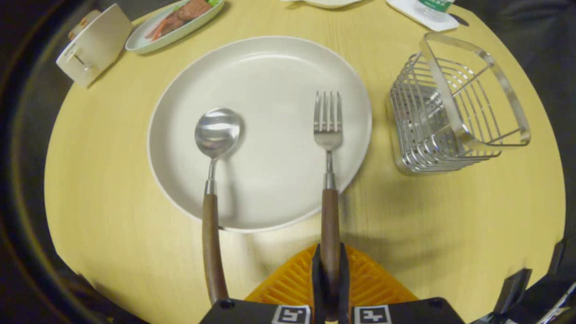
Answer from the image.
1. How much distance separates the camera from the spot at pixel column 435, row 157? A rough figure will do.
Approx. 132 mm.
2. Estimate the real-world distance between the spot at pixel column 384, row 294 and the plate located at column 258, row 76. A rough figure will do.
Approx. 252 mm.
3. The spot at pixel column 406, row 294 is how far from the camera? A rough figure will do.
Approx. 68 mm.
4. depth of the plate located at column 258, row 76
A rough figure will do.
Approx. 228 mm.
5. Which is closer to the camera if you compare the spot at pixel column 384, row 294 and the spot at pixel column 246, row 85?
The spot at pixel column 384, row 294.
